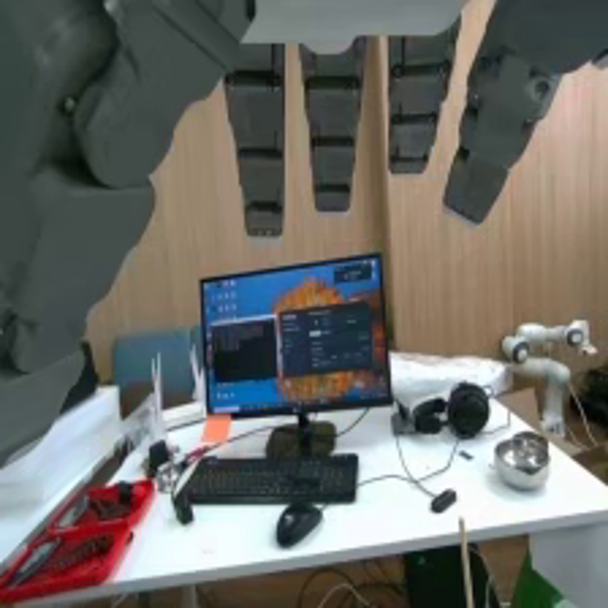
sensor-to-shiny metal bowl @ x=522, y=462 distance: 801 mm.
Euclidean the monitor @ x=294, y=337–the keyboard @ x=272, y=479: 304 mm.
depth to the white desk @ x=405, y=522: 757 mm.
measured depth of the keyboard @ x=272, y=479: 930 mm.
